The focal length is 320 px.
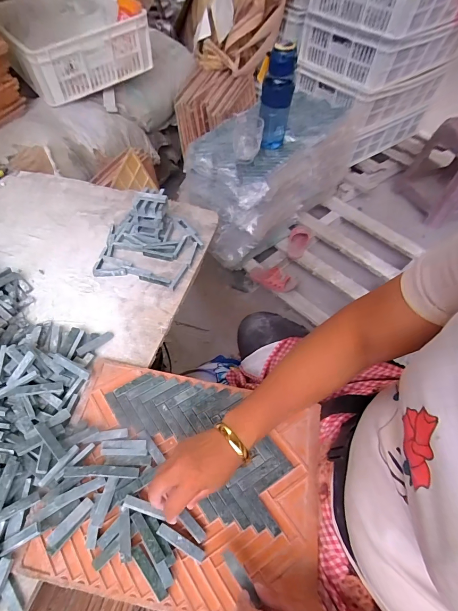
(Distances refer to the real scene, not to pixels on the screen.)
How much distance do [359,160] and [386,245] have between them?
1.572 feet

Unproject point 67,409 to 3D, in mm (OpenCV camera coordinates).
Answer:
(-230, 152, 409)

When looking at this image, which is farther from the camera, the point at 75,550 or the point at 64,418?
the point at 64,418

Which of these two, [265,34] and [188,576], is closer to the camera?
[188,576]

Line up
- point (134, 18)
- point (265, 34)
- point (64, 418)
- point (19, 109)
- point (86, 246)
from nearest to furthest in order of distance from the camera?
point (64, 418) < point (86, 246) < point (19, 109) < point (134, 18) < point (265, 34)

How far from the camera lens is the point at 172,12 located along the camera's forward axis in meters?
2.15

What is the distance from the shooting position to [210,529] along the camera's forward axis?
35.4cm

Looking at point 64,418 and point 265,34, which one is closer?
point 64,418

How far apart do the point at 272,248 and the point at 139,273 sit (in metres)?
0.72

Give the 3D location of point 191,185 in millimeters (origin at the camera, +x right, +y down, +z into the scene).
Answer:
(-129, -332, 1067)

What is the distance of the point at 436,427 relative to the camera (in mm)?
240

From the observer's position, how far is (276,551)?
1.149 ft

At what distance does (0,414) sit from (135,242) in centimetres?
38.4

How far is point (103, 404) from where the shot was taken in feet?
1.42

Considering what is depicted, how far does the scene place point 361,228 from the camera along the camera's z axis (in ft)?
4.52

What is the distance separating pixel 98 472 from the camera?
35.9 cm

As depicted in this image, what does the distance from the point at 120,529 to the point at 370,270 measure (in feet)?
3.67

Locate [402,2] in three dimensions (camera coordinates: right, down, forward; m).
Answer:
(0.462, -0.799, 1.162)

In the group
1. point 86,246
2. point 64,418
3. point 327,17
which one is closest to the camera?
point 64,418

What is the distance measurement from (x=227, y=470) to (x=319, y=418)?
0.19 m

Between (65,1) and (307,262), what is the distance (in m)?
1.28

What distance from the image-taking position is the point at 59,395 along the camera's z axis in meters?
0.43

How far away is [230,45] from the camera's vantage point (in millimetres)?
1477
